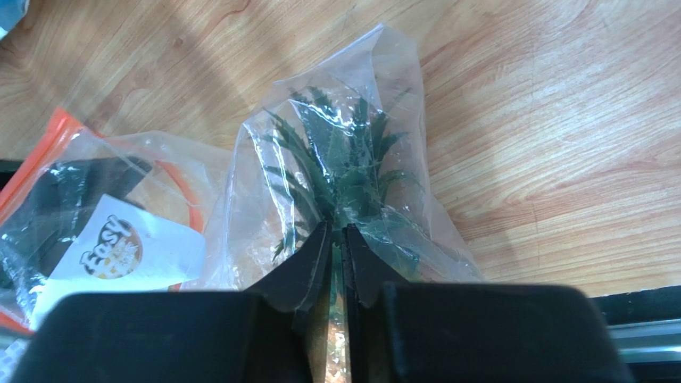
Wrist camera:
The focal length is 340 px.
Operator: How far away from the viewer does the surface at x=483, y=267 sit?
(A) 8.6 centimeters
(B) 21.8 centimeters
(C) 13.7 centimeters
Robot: B
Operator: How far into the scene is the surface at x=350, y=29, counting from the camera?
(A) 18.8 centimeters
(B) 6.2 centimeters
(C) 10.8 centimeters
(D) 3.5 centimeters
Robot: A
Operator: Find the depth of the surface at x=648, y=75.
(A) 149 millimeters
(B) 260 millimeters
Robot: A
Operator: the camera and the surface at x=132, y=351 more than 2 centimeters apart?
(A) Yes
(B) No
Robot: A
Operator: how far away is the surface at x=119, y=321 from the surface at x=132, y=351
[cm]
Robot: 0.4 centimeters
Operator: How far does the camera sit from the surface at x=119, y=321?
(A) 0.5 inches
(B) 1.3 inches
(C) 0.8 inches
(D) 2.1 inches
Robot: B
